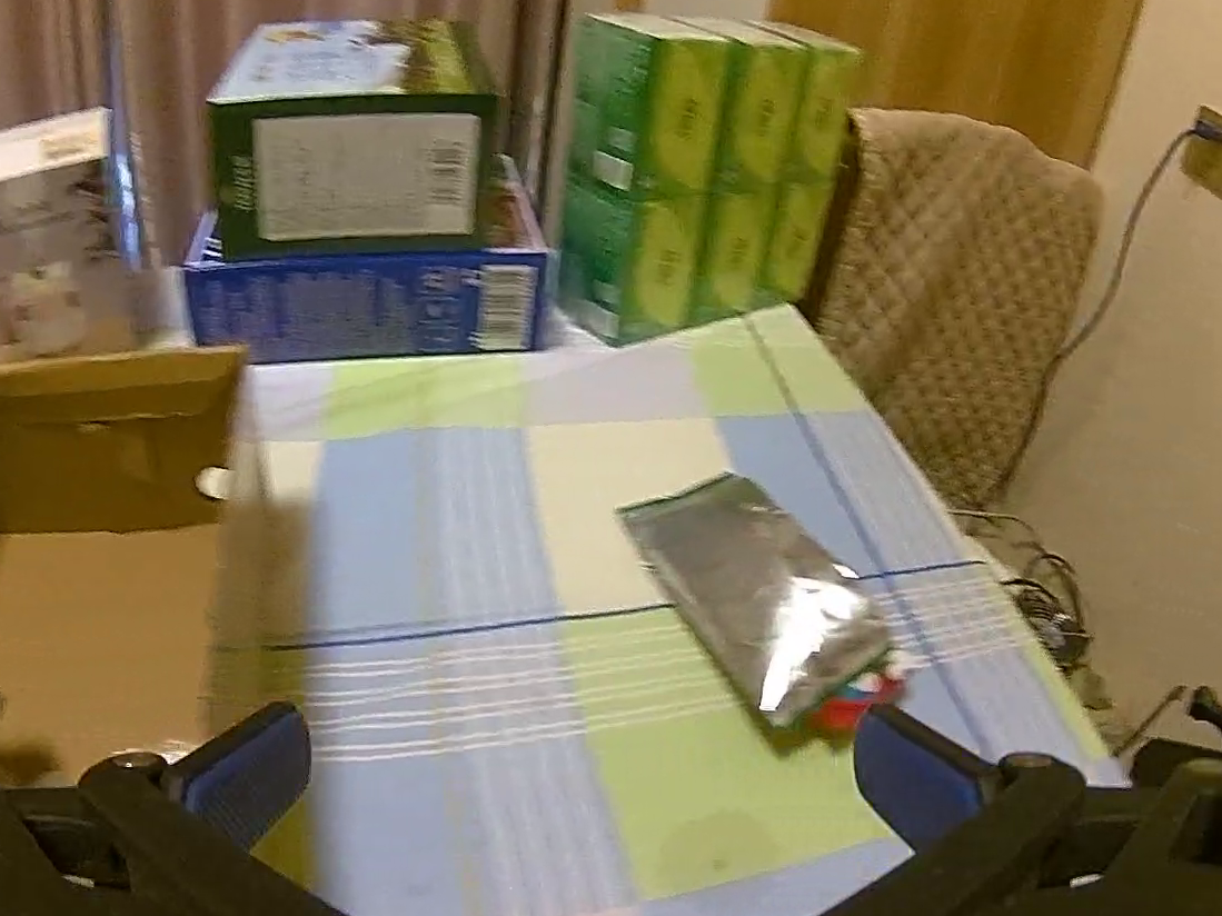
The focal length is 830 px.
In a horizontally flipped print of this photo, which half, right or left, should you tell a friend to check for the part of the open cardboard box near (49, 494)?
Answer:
right
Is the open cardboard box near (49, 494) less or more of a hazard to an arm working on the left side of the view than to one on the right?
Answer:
more
